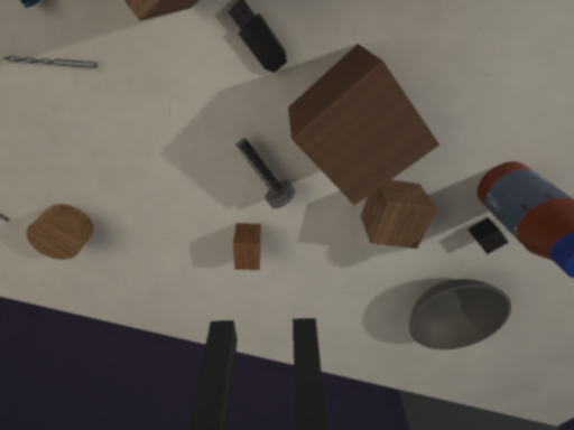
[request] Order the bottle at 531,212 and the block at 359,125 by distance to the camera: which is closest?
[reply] Should be the block.
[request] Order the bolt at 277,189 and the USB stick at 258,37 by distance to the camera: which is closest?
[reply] Should be the USB stick.
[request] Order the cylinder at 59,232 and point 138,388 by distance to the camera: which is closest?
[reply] Should be the cylinder at 59,232.
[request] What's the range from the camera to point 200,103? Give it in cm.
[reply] 23.6 centimetres or so.
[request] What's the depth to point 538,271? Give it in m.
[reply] Point 538,271 sits about 0.339 metres away.
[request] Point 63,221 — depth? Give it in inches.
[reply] It's roughly 10.4 inches from the lens.
